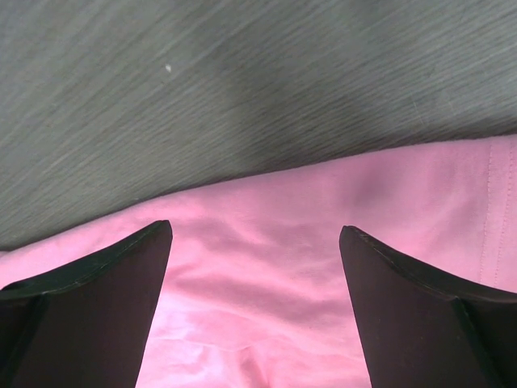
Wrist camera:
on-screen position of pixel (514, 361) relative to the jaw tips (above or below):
below
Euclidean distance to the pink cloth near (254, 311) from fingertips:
3.3 in
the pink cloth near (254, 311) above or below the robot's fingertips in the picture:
below
